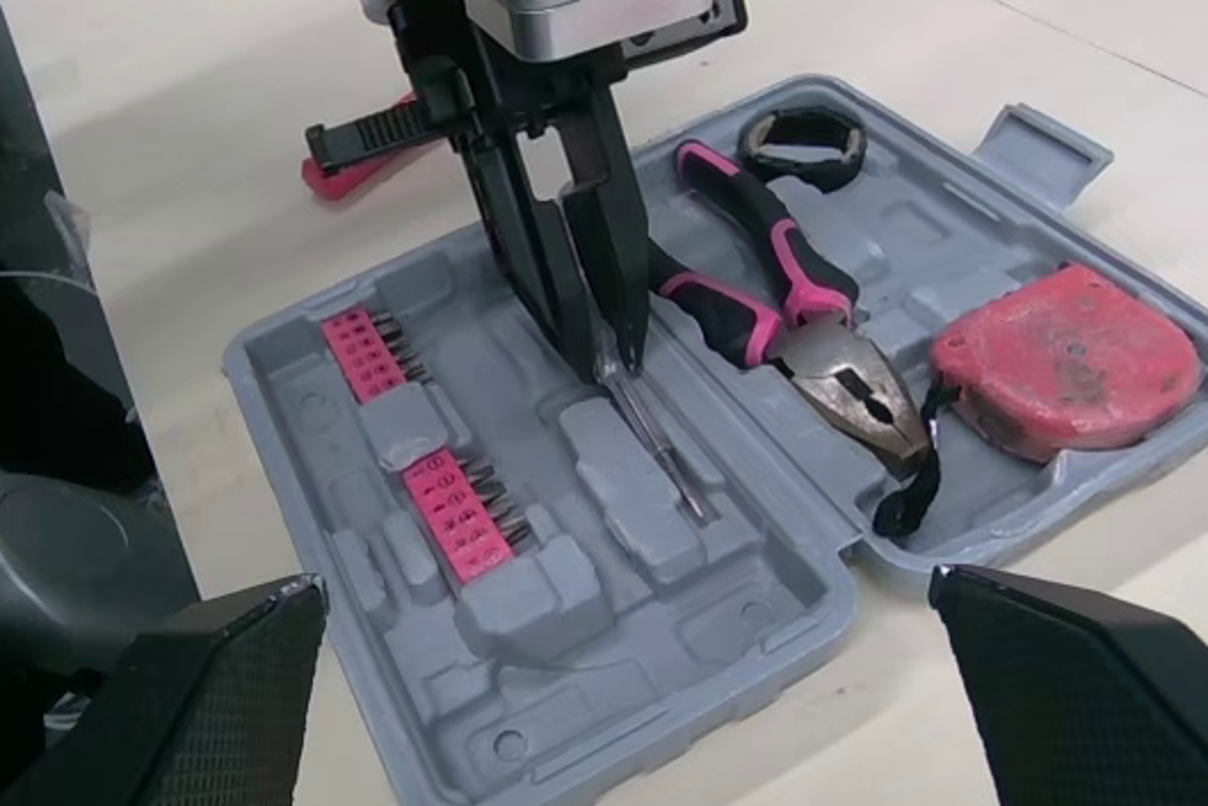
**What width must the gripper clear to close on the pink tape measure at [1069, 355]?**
Around 2.3 in, I'd say.

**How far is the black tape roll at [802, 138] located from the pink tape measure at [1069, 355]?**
My estimate is 5.6 in.

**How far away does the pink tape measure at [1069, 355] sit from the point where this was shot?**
Roughly 9.3 in from the viewpoint.

